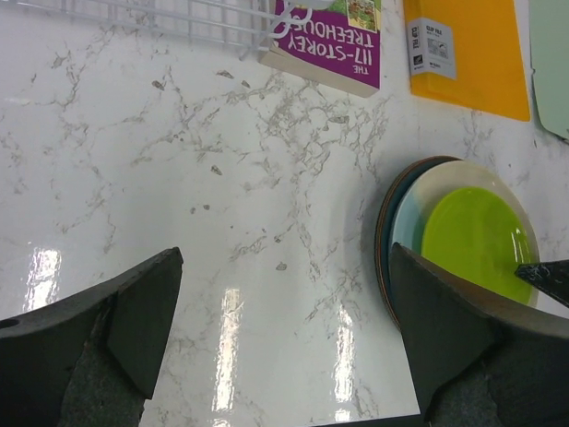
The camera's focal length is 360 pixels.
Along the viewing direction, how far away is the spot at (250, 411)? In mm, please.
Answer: 302mm
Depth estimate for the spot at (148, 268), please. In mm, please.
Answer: 116mm
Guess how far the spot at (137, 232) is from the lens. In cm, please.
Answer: 28.2cm
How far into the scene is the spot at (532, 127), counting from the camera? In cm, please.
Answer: 53.9cm
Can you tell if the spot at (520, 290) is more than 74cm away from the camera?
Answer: no
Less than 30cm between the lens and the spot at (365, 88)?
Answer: no
